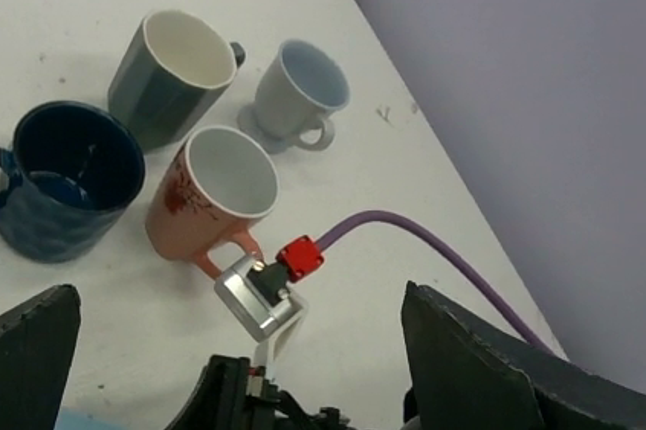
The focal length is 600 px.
- Which way does the salmon-handled cup slide in the picture if it's pulled away from the blue mug, left or right?
(A) left
(B) right
- B
- If the two objects switched spots, which would shift right in the camera's view, the blue mug or the salmon-handled cup?
(A) the blue mug
(B) the salmon-handled cup
- A
